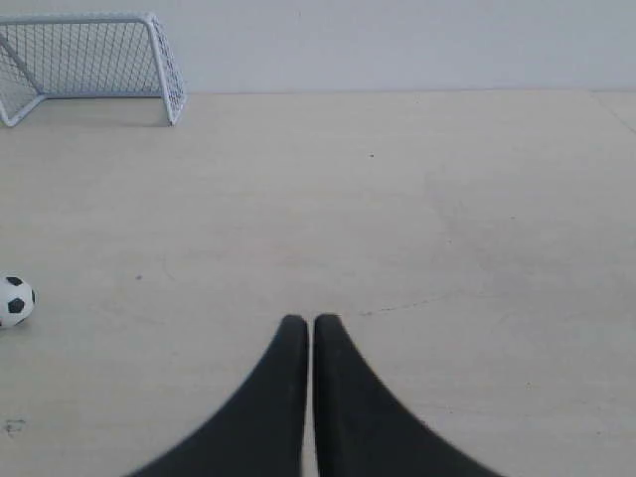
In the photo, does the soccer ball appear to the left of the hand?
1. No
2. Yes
2. Yes
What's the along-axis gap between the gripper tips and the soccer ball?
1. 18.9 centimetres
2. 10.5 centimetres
1. 18.9 centimetres
